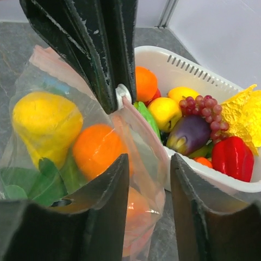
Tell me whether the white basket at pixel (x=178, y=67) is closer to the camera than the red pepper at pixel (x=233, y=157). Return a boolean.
false

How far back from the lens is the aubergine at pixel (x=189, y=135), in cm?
approximately 42.4 centimetres

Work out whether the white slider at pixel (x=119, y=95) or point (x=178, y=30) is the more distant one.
point (x=178, y=30)

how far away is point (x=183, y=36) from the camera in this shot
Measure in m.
approximately 0.927 metres

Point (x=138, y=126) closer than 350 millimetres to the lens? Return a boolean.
true

